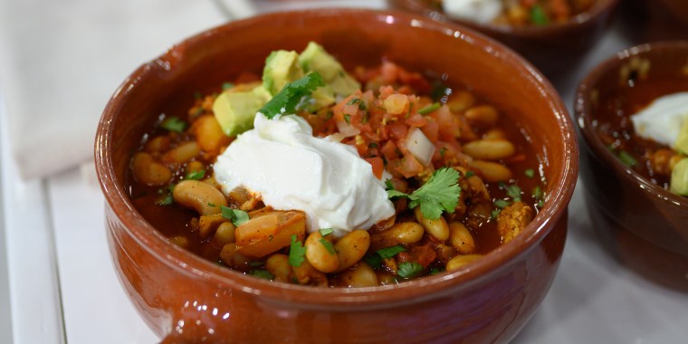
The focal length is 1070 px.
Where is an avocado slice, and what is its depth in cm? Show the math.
Position in the image: (328, 70)
Opposite edges: (304, 50), (354, 91)
Apparent size = sqrt((354 - 304)^2 + (91 - 50)^2) = 65 px
True size ≈ 2.2 cm
Depth = focal length * true size / apparent size = 1070 * 2.2 / 65 = 36.2 cm
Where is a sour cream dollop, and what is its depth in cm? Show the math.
Position in the image: (304, 174)
Opposite edges: (230, 145), (393, 212)
Apparent size = sqrt((393 - 230)^2 + (212 - 145)^2) = 176 px
True size ≈ 5.4 cm
Depth = focal length * true size / apparent size = 1070 * 5.4 / 176 = 32.8 cm
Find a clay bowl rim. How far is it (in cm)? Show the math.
Position in the image: (338, 294)
Opposite edges: (102, 189), (573, 182)
Apparent size = sqrt((573 - 102)^2 + (189 - 182)^2) = 471 px
True size ≈ 12.9 cm
Depth = focal length * true size / apparent size = 1070 * 12.9 / 471 = 29.3 cm
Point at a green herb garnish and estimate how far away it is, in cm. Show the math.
Position in the image: (434, 194)
Opposite edges: (389, 197), (458, 186)
Apparent size = sqrt((458 - 389)^2 + (197 - 186)^2) = 70 px
True size ≈ 2.1 cm
Depth = focal length * true size / apparent size = 1070 * 2.1 / 70 = 32.1 cm
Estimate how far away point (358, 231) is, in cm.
31.6
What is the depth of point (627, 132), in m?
0.384
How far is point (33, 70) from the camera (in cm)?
41.5
